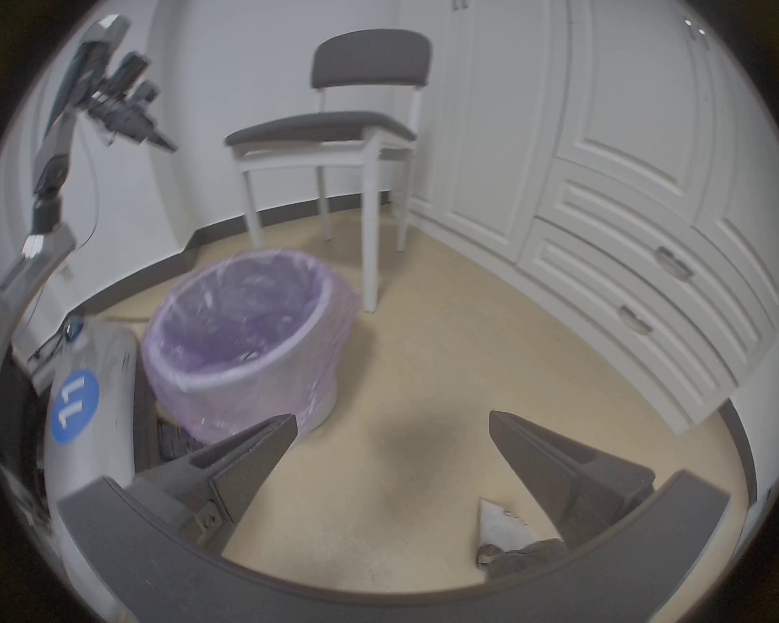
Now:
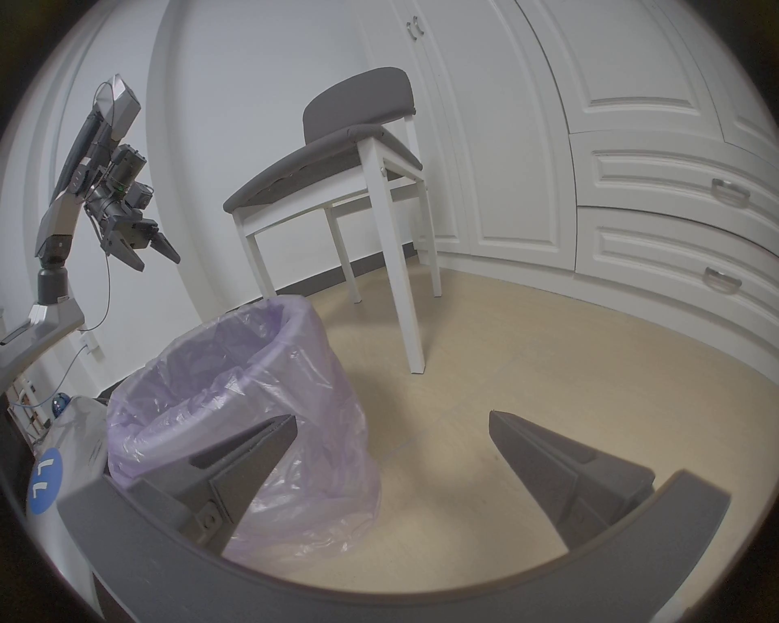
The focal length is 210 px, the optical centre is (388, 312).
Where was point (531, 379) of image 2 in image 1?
[450, 334]
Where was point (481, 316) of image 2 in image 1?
[429, 278]
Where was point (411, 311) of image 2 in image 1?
[373, 265]
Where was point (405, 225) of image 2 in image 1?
[387, 174]
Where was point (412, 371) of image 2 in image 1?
[365, 310]
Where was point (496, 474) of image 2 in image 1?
[409, 390]
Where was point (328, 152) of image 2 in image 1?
[337, 127]
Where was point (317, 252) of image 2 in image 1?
[297, 182]
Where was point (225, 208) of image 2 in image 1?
[226, 142]
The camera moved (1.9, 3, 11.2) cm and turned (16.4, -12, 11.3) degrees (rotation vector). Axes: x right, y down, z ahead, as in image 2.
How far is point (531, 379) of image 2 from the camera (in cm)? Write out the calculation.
In image 1: (450, 334)
Lens distortion: too large to triangulate
Estimated depth ≈ 32.4 cm
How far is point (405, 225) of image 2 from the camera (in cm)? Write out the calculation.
In image 1: (387, 174)
Lens distortion: too large to triangulate
Estimated depth ≈ 126.2 cm
